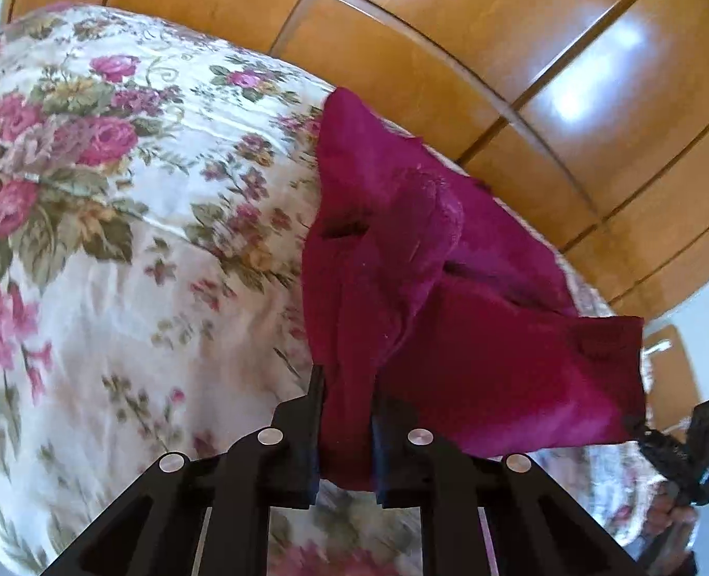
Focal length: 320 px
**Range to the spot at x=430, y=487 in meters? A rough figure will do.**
About 0.06 m

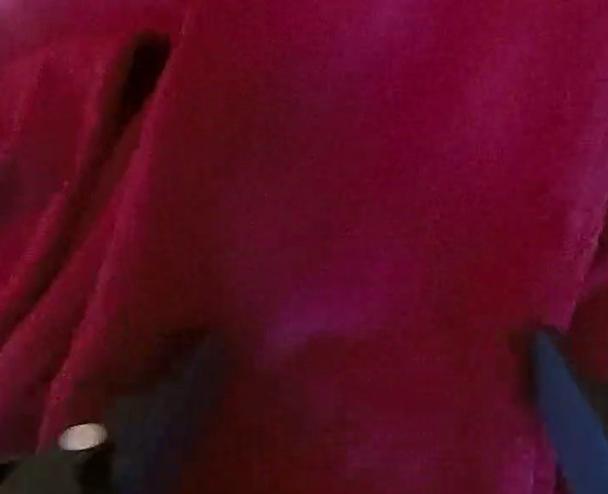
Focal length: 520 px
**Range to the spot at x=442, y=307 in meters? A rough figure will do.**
About 0.11 m

